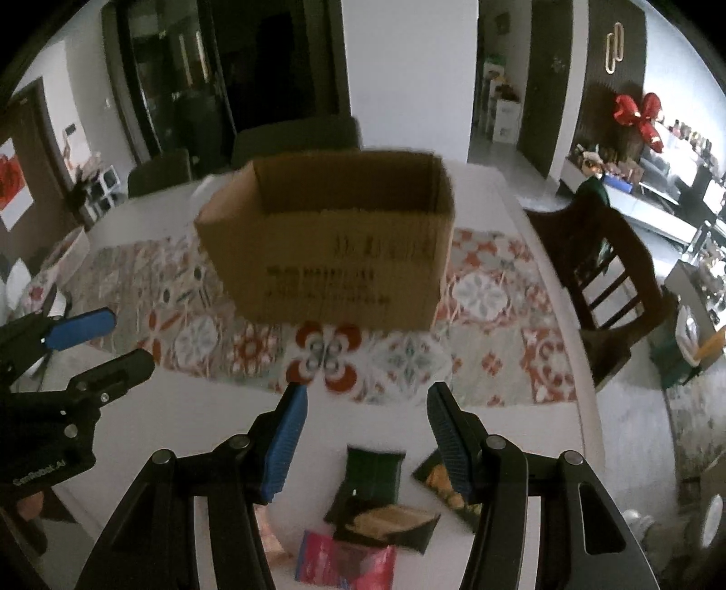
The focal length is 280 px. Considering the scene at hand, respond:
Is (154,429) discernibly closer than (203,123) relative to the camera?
Yes

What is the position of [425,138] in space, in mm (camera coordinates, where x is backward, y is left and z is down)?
(-1194, -295, -877)

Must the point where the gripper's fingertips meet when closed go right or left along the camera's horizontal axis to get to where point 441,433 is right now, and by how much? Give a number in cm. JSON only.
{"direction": "right", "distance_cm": 2.7}

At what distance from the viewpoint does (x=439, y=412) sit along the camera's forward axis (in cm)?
9.8

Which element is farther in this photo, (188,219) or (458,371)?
(188,219)

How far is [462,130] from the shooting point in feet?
3.70

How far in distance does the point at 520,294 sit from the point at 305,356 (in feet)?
0.93

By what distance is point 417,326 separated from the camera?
29.8cm

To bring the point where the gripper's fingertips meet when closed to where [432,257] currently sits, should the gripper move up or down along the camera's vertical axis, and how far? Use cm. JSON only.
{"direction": "up", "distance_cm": 8.0}

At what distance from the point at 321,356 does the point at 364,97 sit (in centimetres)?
130.2

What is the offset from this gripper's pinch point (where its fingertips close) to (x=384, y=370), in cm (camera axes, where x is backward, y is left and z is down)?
(-15.5, -1.6, 2.3)

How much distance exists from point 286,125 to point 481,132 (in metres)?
3.49

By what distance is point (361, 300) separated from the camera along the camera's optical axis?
271mm

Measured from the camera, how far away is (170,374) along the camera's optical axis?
287 millimetres

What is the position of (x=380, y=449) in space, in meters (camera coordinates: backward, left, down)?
(-0.234, -0.012, 0.125)

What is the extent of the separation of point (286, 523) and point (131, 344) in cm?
34.8

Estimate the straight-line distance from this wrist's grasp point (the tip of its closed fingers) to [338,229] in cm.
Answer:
12.7

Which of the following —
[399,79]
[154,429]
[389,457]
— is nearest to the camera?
[389,457]

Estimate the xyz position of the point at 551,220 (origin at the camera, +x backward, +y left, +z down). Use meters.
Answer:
(-0.512, -0.418, -0.209)

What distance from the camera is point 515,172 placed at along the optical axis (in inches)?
86.12

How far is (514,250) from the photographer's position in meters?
0.39

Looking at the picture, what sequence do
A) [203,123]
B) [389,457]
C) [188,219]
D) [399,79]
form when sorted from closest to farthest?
1. [389,457]
2. [188,219]
3. [399,79]
4. [203,123]

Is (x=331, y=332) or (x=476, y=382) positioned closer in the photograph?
(x=476, y=382)

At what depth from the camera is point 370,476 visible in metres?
0.21

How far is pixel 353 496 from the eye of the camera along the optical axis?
0.645 ft

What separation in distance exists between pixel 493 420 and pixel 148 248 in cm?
70.5

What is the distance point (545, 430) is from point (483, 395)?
0.08m
